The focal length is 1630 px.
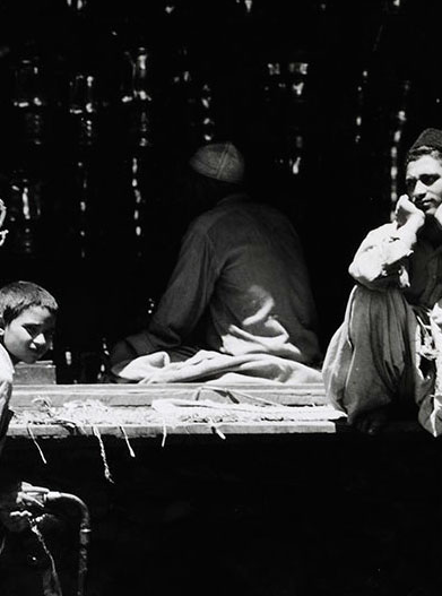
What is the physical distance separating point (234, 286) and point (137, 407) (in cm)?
117

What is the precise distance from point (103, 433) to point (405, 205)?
1605 millimetres

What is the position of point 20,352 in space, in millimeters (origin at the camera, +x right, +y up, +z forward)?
(-802, -217, 6499)

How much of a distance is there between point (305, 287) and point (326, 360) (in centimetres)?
155

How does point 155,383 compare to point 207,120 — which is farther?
point 207,120

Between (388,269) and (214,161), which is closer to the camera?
(388,269)

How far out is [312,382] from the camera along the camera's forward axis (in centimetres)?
810

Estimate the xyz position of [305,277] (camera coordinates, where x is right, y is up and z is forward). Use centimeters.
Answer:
(45, 11, 865)

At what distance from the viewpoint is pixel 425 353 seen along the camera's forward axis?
22.6ft

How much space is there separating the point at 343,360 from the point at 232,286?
5.22 ft

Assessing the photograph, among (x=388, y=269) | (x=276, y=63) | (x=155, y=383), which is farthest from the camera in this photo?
(x=276, y=63)

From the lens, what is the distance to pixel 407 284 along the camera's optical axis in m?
6.99

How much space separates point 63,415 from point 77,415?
6cm

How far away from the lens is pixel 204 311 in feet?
28.0

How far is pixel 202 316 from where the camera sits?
8627 mm

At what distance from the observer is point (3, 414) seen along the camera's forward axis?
6.31m

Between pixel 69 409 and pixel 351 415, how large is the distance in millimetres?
1265

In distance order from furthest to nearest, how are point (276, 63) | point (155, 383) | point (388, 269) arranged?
point (276, 63) > point (155, 383) > point (388, 269)

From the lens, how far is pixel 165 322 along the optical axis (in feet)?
27.7

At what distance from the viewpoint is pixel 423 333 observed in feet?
22.9

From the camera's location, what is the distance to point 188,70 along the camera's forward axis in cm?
967

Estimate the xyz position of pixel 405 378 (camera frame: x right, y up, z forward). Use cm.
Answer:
(79, -34, 698)
